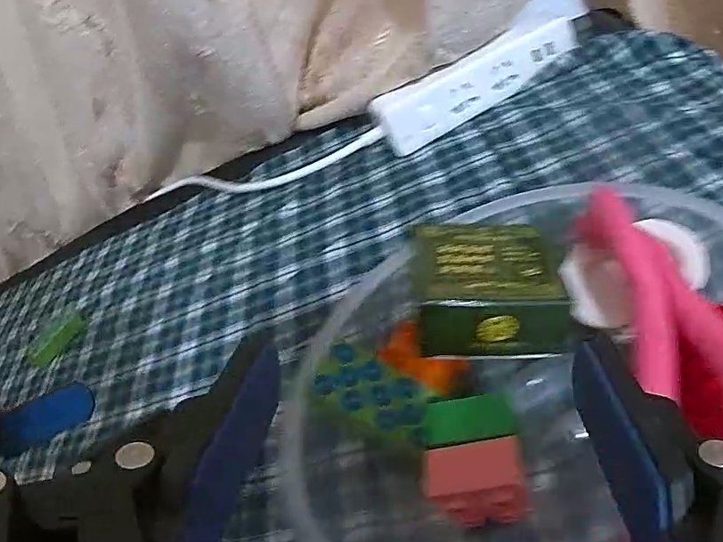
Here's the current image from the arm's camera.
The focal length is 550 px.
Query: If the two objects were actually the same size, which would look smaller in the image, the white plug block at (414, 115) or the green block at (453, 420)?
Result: The white plug block.
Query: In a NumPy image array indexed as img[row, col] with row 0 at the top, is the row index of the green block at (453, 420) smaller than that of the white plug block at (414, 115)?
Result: No.
